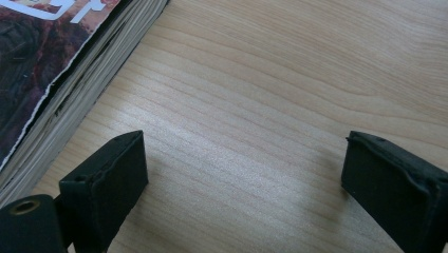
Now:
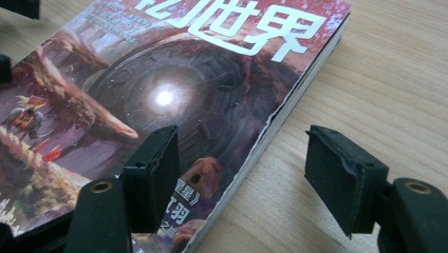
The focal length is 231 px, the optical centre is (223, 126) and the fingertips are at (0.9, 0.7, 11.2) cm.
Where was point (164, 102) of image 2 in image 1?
out of view
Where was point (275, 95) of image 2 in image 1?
[63, 60]
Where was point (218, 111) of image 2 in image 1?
[4, 87]
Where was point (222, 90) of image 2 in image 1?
[15, 62]
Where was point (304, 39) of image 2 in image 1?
out of view
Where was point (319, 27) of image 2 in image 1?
out of view
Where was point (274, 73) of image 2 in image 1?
[68, 36]
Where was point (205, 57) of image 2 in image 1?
[3, 27]
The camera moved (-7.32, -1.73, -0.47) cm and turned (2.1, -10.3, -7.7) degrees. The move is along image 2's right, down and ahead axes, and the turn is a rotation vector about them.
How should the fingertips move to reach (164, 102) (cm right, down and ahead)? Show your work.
Match in image 1: out of view, so can't triangulate
Depth by eye ≈ 13.6 cm
Right of the camera = (x - centre x) × depth / focal length = (164 - 223) × 13.6 / 231 = -3.5 cm
Down from the camera = (y - centre y) × depth / focal length = (102 - 126) × 13.6 / 231 = -1.4 cm
From the fingertips = (right, down, depth) - fingertips = (-3.5, -1.4, 13.6) - (0.9, 0.7, 11.2) = (-4.4, -2.1, 2.4) cm
Is that point where the fingertips would close? no
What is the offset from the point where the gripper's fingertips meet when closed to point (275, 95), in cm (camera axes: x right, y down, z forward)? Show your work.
Match in image 1: (63, 60)
Lens distortion: small
With the camera's turn undone = (63, 60) rotated by (-2.1, 10.3, 7.7) degrees = (128, 59)
Shift in x = 128 - 275 = -147 px
Pixels from centre = 128 - 223 = -95 px
Depth = (focal length × move right - pixels from centre × move ahead) / shift = (231 × (-7.32) - (-95) × (-0.47)) / (-147) = (-1690.92 - 44.65) / (-147) = -1735.57 / (-147) = 11.8 cm
Right of the camera = (x - centre x) × depth / focal length = (275 - 223) × 11.8 / 231 = 2.7 cm
Down from the camera = (y - centre y) × depth / focal length = (95 - 126) × 11.8 / 231 = -1.6 cm
From the fingertips = (right, down, depth) - fingertips = (2.7, -1.6, 11.8) - (0.9, 0.7, 11.2) = (1.8, -2.3, 0.6) cm
Is that point where the fingertips would close? no
